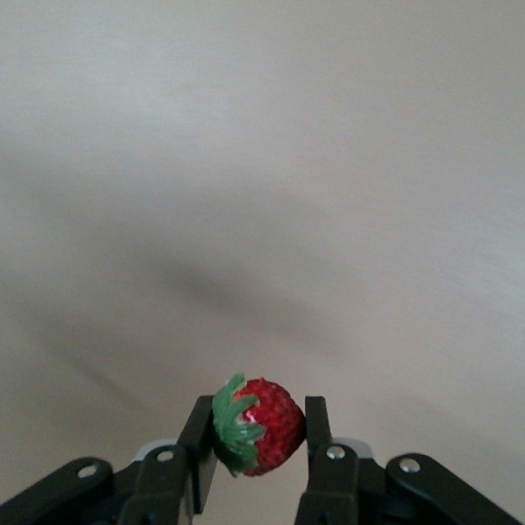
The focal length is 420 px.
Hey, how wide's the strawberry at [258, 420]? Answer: approx. 0.030 m
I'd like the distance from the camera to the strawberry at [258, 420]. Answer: approx. 0.132 m
